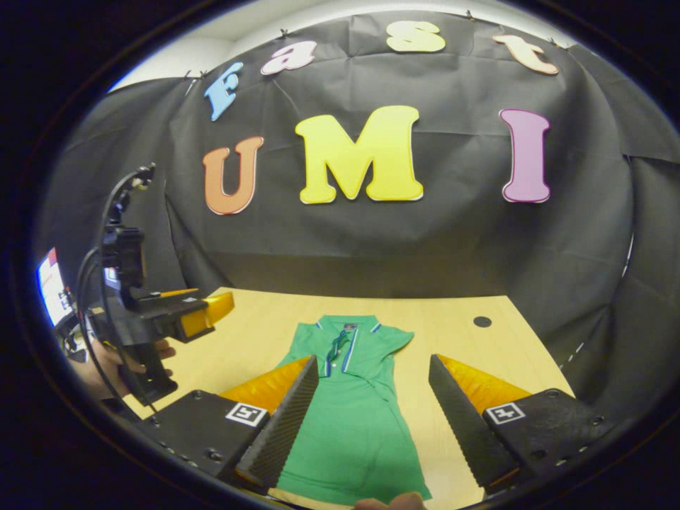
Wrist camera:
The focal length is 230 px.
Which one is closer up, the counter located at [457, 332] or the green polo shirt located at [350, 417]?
The green polo shirt is the nearer one.
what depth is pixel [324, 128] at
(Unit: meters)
It's about 0.554 m away.
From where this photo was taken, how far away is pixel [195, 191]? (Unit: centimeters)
It's 74.8 cm away.
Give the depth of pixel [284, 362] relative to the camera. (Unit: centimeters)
It's about 44.9 cm away.
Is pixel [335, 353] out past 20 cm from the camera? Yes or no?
yes
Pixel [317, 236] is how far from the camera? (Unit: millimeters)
It's roughly 660 mm from the lens.
